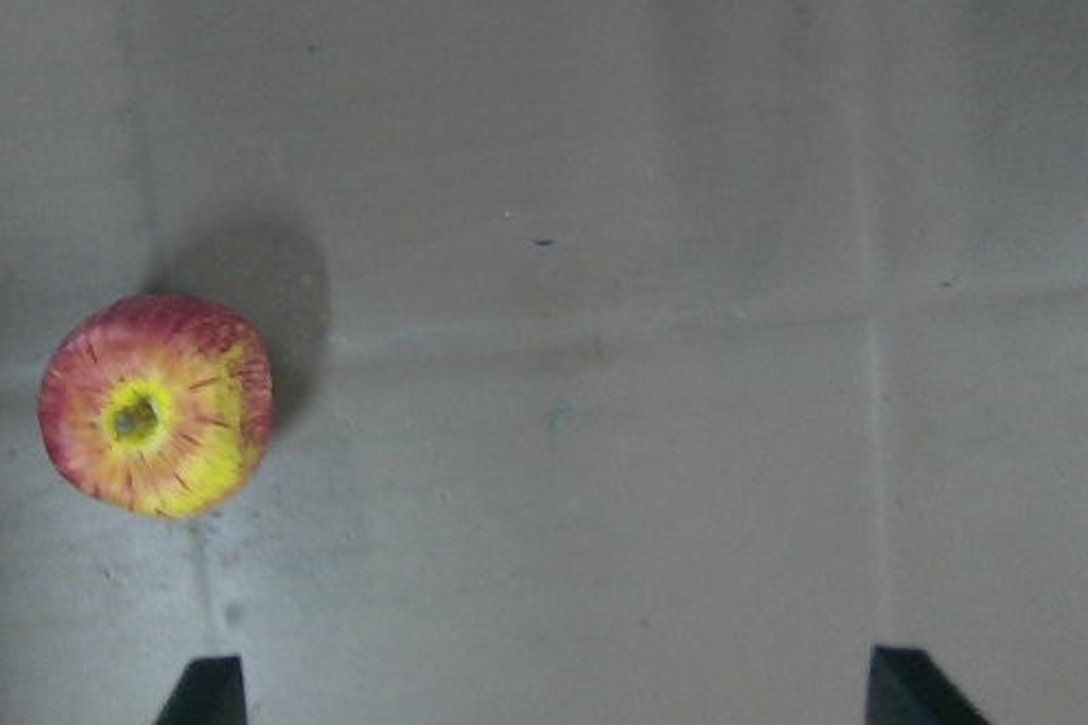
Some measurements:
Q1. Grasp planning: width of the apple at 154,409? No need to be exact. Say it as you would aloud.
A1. Seven centimetres

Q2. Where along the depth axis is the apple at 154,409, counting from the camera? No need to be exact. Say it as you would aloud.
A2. Thirty-one centimetres

